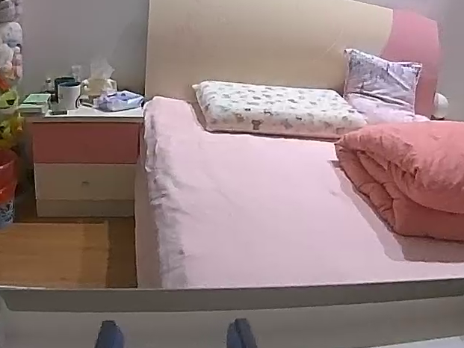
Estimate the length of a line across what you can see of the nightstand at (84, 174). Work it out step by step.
Physical span ≈ 45.1 cm
Edge pixels: (84, 107), (85, 216)
Span in pixels = √((85 - 84)² + (216 - 107)²) = 109 px
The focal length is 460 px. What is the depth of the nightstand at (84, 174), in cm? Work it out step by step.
Distance = focal length · physical span / span in pixels = 460 · 45.1 / 109 = 190.3 cm
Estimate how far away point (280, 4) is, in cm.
184.9
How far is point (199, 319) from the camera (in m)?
0.255
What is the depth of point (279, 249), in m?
0.973
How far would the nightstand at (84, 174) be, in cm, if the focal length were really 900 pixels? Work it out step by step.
Distance = focal length · physical span / span in pixels = 900 · 45.1 / 109 = 372.4 cm
